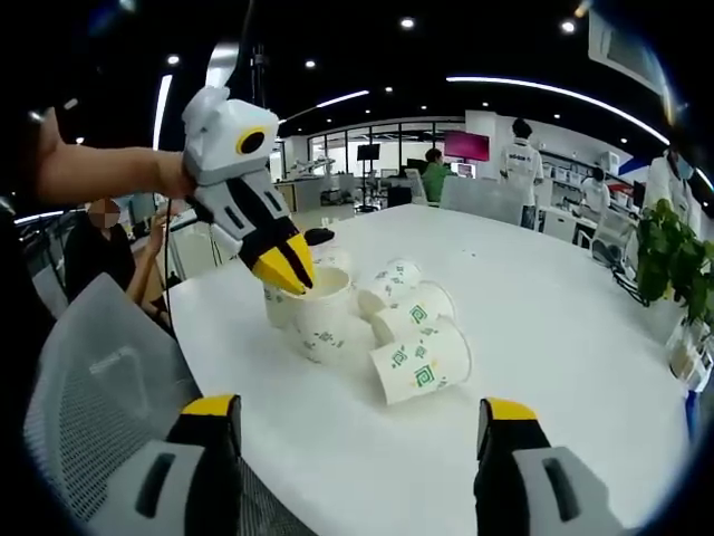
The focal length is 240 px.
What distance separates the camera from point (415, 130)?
15.075 ft

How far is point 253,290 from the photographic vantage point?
422mm

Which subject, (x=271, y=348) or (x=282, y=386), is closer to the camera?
(x=282, y=386)

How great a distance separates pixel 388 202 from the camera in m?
4.30

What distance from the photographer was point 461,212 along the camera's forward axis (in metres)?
1.07

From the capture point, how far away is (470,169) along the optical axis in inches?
100.13

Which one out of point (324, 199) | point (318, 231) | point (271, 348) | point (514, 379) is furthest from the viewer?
point (324, 199)

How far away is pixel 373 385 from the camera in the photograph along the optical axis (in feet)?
0.77

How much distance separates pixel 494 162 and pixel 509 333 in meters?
4.90

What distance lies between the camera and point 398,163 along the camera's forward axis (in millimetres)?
4864

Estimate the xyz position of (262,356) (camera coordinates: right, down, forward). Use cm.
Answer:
(-12.1, 8.7, 27.1)

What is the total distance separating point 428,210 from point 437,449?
109.0 cm

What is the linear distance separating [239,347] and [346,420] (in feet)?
0.59

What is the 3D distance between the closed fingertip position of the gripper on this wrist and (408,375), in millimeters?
70

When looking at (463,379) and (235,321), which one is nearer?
(463,379)

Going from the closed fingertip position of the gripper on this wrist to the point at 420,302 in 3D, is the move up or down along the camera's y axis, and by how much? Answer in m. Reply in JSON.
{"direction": "up", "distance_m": 0.040}

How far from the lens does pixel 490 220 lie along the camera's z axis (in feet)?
3.14

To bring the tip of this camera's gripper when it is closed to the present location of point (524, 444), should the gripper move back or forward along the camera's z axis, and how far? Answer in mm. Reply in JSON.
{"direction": "back", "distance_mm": 72}

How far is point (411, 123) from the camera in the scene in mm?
4548

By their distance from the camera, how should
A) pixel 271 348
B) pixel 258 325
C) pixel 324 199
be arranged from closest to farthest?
pixel 271 348
pixel 258 325
pixel 324 199

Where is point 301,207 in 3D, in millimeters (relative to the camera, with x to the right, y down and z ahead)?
(-1215, -1737, 4712)

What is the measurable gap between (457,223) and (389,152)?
16.569 ft

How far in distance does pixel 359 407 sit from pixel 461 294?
275 millimetres

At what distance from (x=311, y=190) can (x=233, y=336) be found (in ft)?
16.39

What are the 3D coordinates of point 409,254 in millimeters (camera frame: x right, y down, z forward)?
(126, -84, 562)

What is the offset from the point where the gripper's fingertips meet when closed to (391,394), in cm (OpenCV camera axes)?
(1.7, 3.6, 5.9)

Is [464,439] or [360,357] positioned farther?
[360,357]
